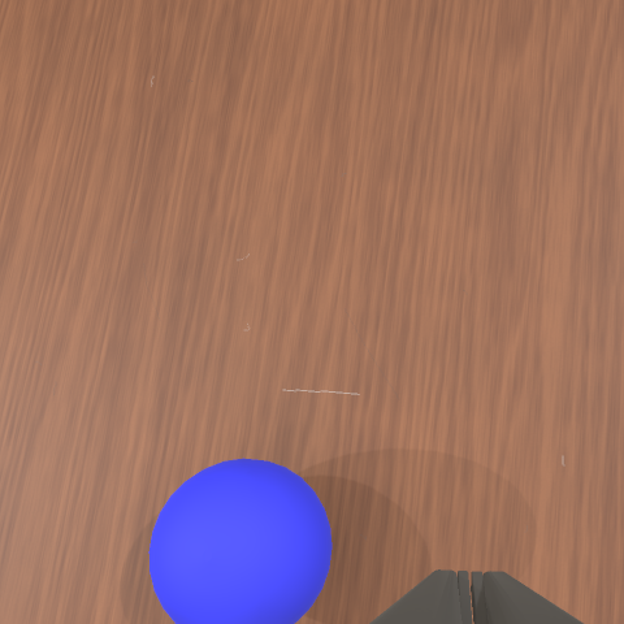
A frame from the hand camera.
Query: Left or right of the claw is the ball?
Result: left
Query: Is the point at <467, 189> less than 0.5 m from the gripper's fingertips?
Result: yep
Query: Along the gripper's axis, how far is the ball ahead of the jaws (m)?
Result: 0.093 m
